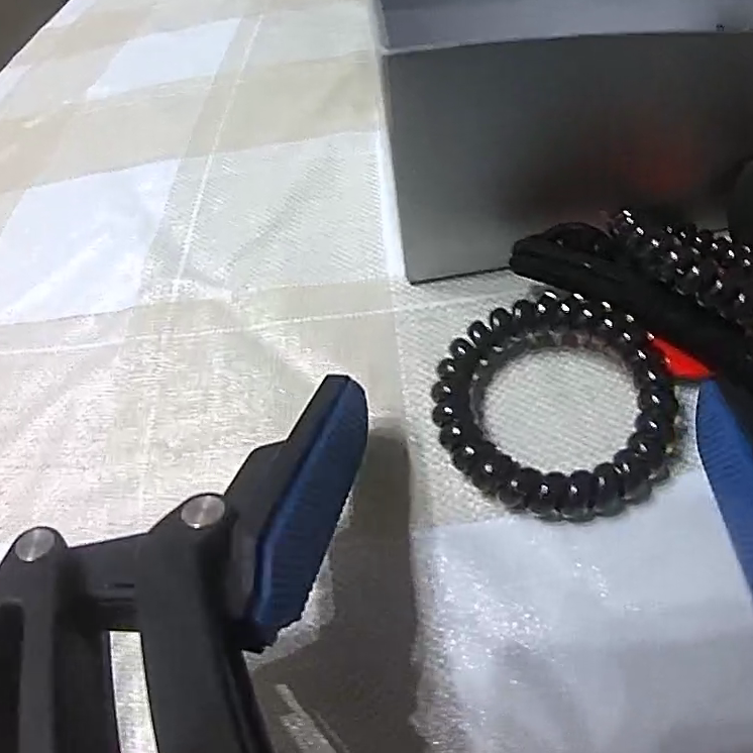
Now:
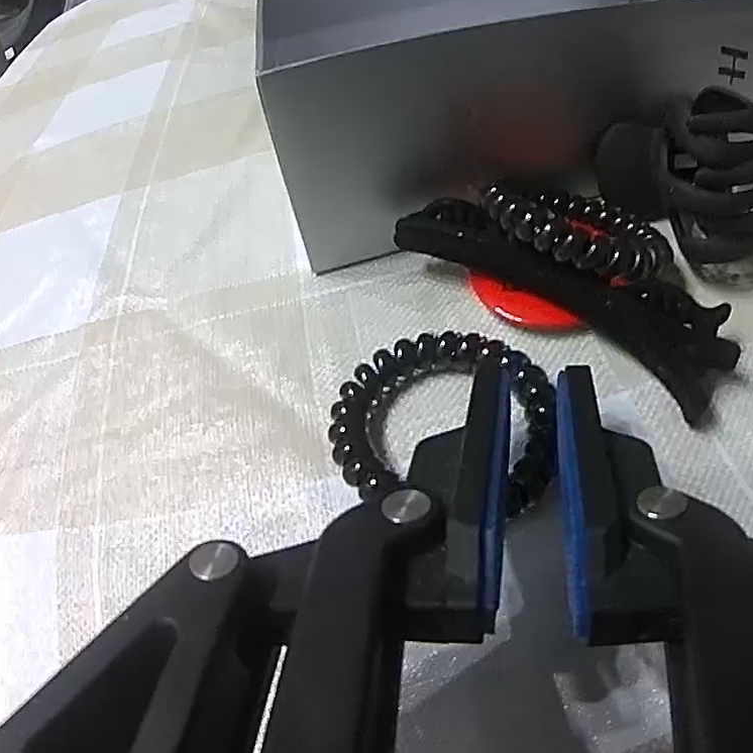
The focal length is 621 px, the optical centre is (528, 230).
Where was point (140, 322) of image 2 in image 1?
[199, 314]
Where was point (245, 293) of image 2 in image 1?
[325, 295]
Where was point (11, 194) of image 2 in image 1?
[56, 144]
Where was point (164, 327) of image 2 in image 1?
[226, 323]
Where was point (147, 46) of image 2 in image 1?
[217, 2]
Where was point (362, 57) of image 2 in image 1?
[509, 49]
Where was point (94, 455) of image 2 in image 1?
[136, 467]
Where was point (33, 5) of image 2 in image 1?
out of view
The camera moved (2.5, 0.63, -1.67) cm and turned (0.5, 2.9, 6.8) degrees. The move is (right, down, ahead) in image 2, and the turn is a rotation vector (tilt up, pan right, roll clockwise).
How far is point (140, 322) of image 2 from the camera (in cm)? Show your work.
Match in image 1: (199, 314)
Lens distortion: too large to triangulate
Depth by eye ≈ 15.9 cm
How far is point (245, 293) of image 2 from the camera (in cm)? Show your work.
Match in image 1: (325, 295)
Lens distortion: too large to triangulate
Depth by eye ≈ 16.9 cm
